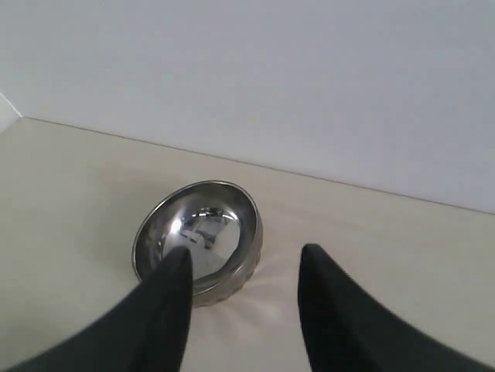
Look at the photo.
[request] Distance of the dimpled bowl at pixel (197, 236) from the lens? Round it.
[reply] 0.41m
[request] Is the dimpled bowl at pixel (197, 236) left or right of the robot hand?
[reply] left
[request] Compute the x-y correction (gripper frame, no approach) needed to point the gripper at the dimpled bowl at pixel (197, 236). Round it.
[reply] left by 0.05m and down by 0.14m
